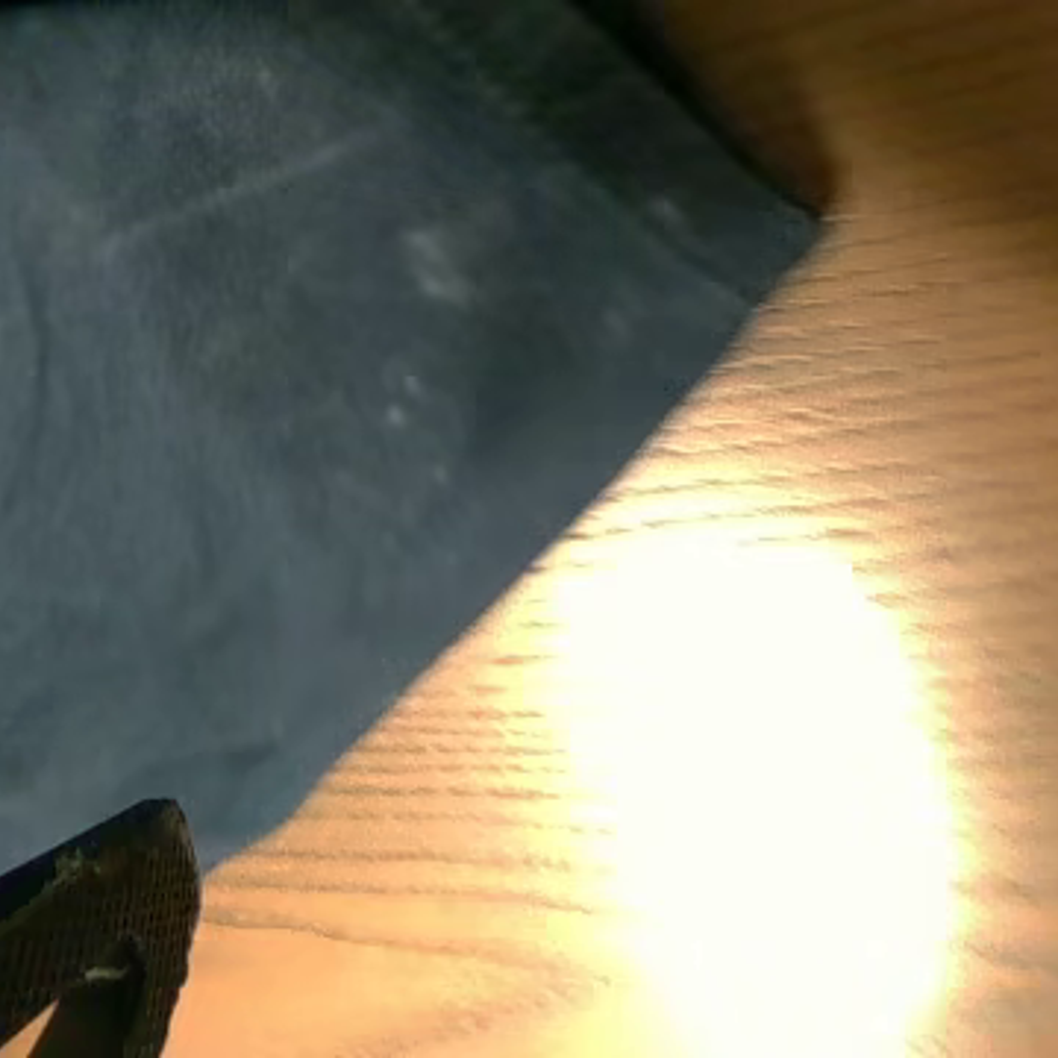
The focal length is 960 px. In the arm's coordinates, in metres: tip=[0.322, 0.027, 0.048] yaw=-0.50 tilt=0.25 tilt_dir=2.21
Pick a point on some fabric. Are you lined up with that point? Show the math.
Fabric: at (242, 289)
Going straight down, the gripper lands at: (741, 628)
Offset right in the picture: about -0.081 m
Offset up in the picture: about 0.050 m
Picture right, in the arm's axes = (cos(yaw), sin(yaw)) = (cos(-0.50), sin(-0.50)) = (0.878, -0.479)
Picture up, in the arm's axes = (-sin(yaw), cos(yaw)) = (0.479, 0.878)
Move = offset right * picture right + offset up * picture up = -0.081 * (0.878, -0.479) + 0.050 * (0.479, 0.878) = (-0.047, 0.083) m
Goal = tip + move = (0.322, 0.027) + (-0.047, 0.083) = (0.275, 0.110) m
Distance to move = sqrt((-0.047)^2 + 0.083^2) = 0.095 m
Lined up (within 0.02 m)? 0.095 >= 0.02, so no
